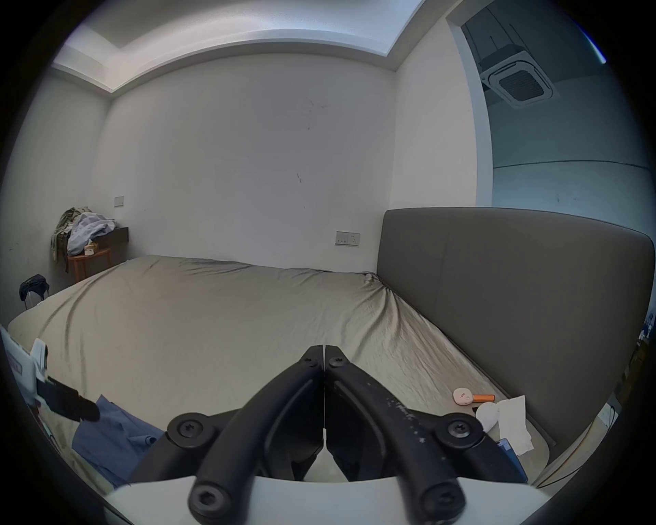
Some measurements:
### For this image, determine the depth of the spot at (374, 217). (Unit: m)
1.387

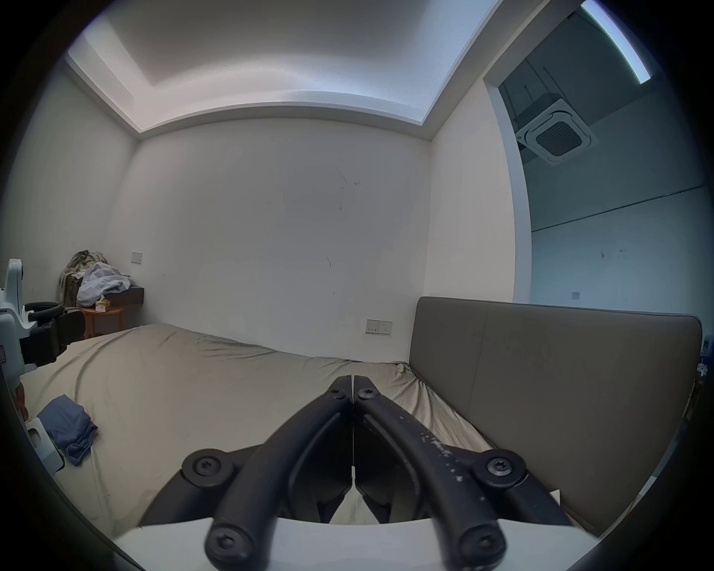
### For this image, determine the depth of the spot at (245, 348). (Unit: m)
1.222

